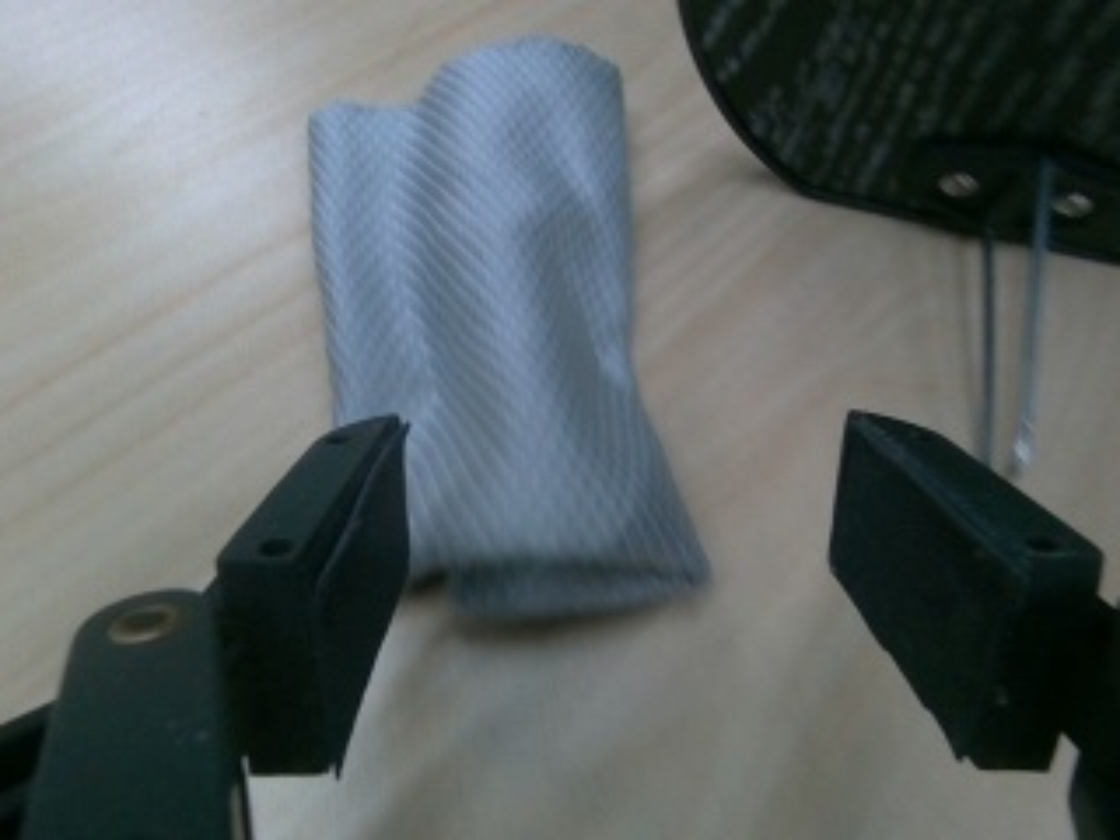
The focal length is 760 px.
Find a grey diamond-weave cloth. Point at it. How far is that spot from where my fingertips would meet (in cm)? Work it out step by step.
Where the fingertips would meet: pixel (614, 470), depth: about 11.4 cm
Grey diamond-weave cloth: pixel (470, 183), depth: about 17.2 cm
Ahead = object depth - fingertip depth = 17.2 - 11.4 = 5.8 cm
Right of the fingertips: about -2.7 cm
Down from the fingertips: about -6.1 cm
Straight-line distance = sqrt(ahead^2 + right^2 + down^2) = sqrt(5.8^2 + (-2.7)^2 + (-6.1)^2) = 8.8 cm
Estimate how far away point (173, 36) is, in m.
0.20
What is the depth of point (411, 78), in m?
0.20
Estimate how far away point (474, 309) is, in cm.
16.0
